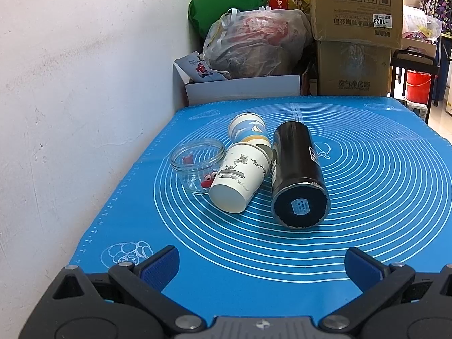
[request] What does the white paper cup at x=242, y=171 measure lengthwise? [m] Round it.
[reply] 0.10 m
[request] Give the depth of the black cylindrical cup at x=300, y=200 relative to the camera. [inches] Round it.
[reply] 11 in
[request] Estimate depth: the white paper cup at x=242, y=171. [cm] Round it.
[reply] 32 cm
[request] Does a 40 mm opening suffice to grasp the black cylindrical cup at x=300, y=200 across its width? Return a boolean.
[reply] false
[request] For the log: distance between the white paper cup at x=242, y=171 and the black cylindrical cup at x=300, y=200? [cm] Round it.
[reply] 9 cm
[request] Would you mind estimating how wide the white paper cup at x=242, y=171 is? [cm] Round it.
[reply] 6 cm
